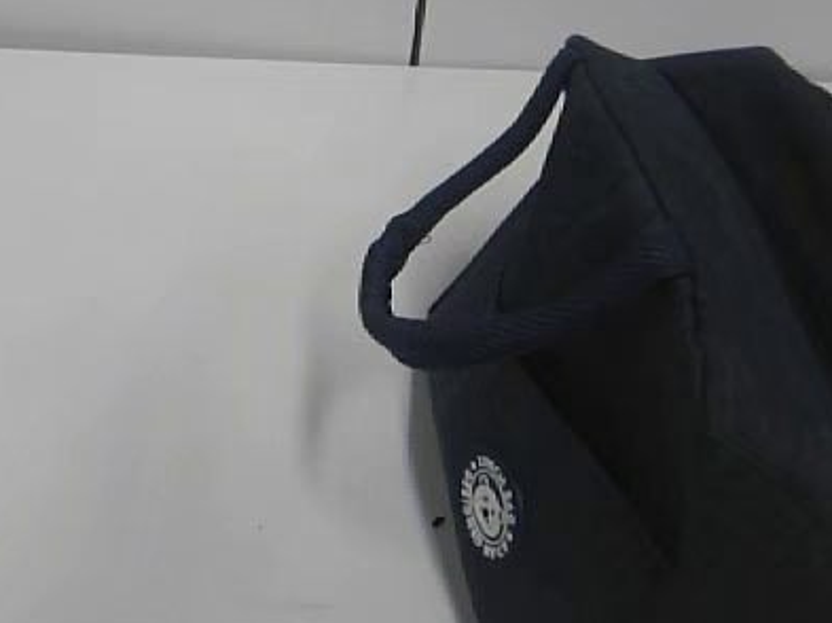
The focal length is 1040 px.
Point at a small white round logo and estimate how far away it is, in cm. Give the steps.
Position in the image: (485, 496)
Edge pixels: (478, 456), (498, 558)
Span in the image = √((498 − 478)² + (558 − 456)²) = 104 px
Physical span ≈ 3.6 cm
Depth = focal length × physical span ÷ span in the image = 1040 × 3.6 ÷ 104 = 36.0 cm
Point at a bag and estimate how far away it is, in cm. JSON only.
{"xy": [703, 359], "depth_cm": 28.6}
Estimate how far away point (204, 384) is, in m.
0.455
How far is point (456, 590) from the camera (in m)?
0.396
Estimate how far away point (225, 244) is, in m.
0.517
